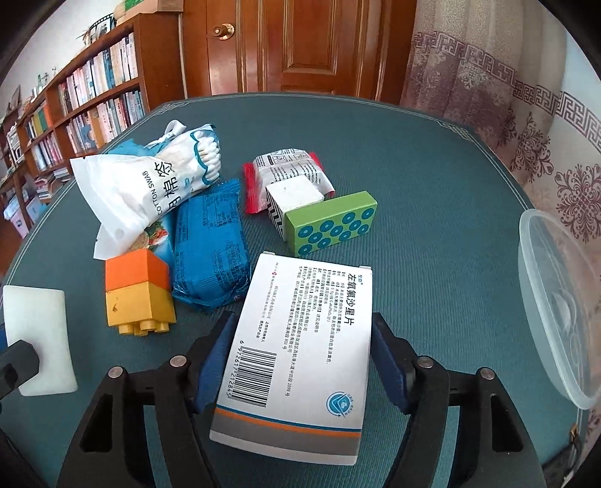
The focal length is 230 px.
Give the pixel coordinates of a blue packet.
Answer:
(210, 248)

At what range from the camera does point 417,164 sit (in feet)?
0.766

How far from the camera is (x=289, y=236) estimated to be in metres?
0.143

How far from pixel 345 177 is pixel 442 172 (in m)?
0.134

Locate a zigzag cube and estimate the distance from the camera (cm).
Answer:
(291, 197), 14.3 cm

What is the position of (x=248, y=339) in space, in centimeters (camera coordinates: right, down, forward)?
(-2.4, 3.8, 9.6)

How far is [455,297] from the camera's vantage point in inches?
5.24

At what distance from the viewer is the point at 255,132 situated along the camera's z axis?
26.8cm

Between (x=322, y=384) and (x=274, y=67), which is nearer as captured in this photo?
(x=322, y=384)

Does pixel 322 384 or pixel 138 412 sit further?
pixel 322 384

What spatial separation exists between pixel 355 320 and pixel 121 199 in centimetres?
14.4

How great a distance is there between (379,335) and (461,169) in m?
0.277

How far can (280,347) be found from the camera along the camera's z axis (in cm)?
9.5

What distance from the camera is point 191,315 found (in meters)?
0.123

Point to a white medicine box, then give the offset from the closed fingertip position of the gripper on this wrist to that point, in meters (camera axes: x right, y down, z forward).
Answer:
(301, 349), offset (-0.001, 0.005, -0.035)

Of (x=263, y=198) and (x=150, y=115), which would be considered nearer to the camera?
(x=263, y=198)

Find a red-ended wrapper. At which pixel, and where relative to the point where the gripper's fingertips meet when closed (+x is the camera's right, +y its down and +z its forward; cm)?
(289, 169), offset (-1.0, -10.1, 3.8)

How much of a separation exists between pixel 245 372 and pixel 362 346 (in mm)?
53

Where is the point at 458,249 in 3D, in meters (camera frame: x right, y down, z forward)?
(0.128, -0.004, 0.159)

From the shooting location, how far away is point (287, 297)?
0.363ft

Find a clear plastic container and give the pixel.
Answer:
(560, 308)

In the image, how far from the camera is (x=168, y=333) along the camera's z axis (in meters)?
0.115

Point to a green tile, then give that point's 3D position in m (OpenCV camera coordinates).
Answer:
(331,222), at (0.018, -0.020, 0.138)
